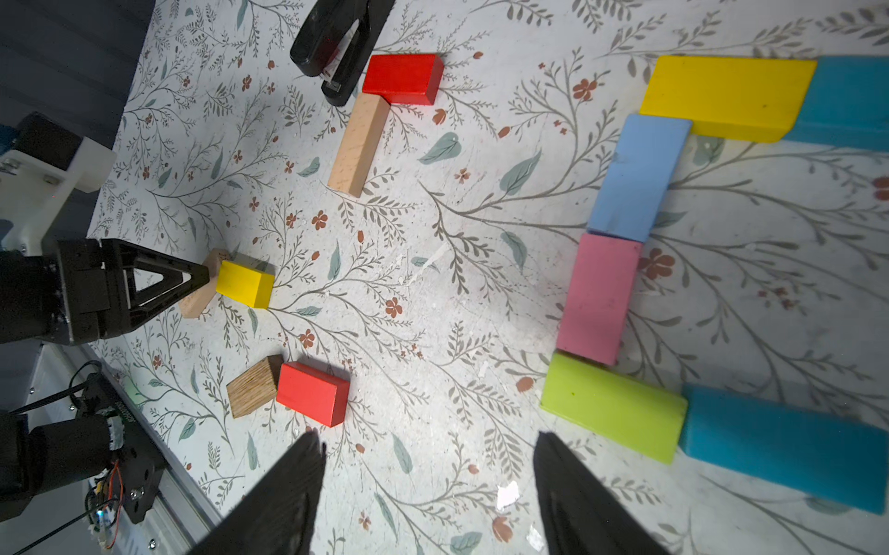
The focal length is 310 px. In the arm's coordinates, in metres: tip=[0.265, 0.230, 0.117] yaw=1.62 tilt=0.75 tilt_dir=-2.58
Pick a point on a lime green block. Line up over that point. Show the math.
Lime green block: pixel (634, 413)
Where the gripper would land: (505, 390)
Offset right in the image ~ 0.066 m
Offset up in the image ~ -0.002 m
Image right, in the arm's axes = (cos(yaw), sin(yaw)) = (cos(1.62), sin(1.62)) = (-0.049, 0.999)
Image up, in the arm's axes = (-sin(yaw), cos(yaw)) = (-0.999, -0.049)
Move = offset right * image right + offset up * image up = 0.066 * (-0.049, 0.999) + (-0.002) * (-0.999, -0.049) = (-0.001, 0.066) m
Target = tip + move = (0.265, 0.230) + (-0.001, 0.066) = (0.264, 0.296) m
Distance to move = sqrt((-0.001)**2 + 0.066**2) = 0.066 m
Lined up before moving (within 0.02 m)? 0.066 >= 0.02, so no
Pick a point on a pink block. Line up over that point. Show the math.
Pink block: pixel (606, 262)
Where the gripper would land: (505, 390)
Offset right in the image ~ 0.059 m
Offset up in the image ~ 0.067 m
Image right, in the arm's axes = (cos(yaw), sin(yaw)) = (cos(1.62), sin(1.62)) = (-0.049, 0.999)
Image up, in the arm's axes = (-sin(yaw), cos(yaw)) = (-0.999, -0.049)
Move = offset right * image right + offset up * image up = 0.059 * (-0.049, 0.999) + 0.067 * (-0.999, -0.049) = (-0.070, 0.056) m
Target = tip + move = (0.265, 0.230) + (-0.070, 0.056) = (0.195, 0.286) m
Distance to move = sqrt((-0.070)**2 + 0.056**2) = 0.090 m
Lined up before moving (within 0.02 m)? 0.090 >= 0.02, so no
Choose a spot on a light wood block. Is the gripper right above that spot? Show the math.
Light wood block: pixel (366, 126)
Where the gripper would land: (505, 390)
Offset right in the image ~ -0.098 m
Offset up in the image ~ 0.181 m
Image right, in the arm's axes = (cos(yaw), sin(yaw)) = (cos(1.62), sin(1.62)) = (-0.049, 0.999)
Image up, in the arm's axes = (-sin(yaw), cos(yaw)) = (-0.999, -0.049)
Move = offset right * image right + offset up * image up = -0.098 * (-0.049, 0.999) + 0.181 * (-0.999, -0.049) = (-0.176, -0.107) m
Target = tip + move = (0.265, 0.230) + (-0.176, -0.107) = (0.089, 0.123) m
Distance to move = sqrt((-0.176)**2 + (-0.107)**2) = 0.206 m
Lined up (within 0.02 m)? 0.206 >= 0.02, so no
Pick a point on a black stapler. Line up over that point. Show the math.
Black stapler: pixel (313, 31)
Where the gripper would land: (505, 390)
Offset right in the image ~ -0.125 m
Offset up in the image ~ 0.241 m
Image right, in the arm's axes = (cos(yaw), sin(yaw)) = (cos(1.62), sin(1.62)) = (-0.049, 0.999)
Image up, in the arm's axes = (-sin(yaw), cos(yaw)) = (-0.999, -0.049)
Move = offset right * image right + offset up * image up = -0.125 * (-0.049, 0.999) + 0.241 * (-0.999, -0.049) = (-0.235, -0.137) m
Target = tip + move = (0.265, 0.230) + (-0.235, -0.137) = (0.030, 0.093) m
Distance to move = sqrt((-0.235)**2 + (-0.137)**2) = 0.272 m
Lined up before moving (within 0.02 m)? 0.272 >= 0.02, so no
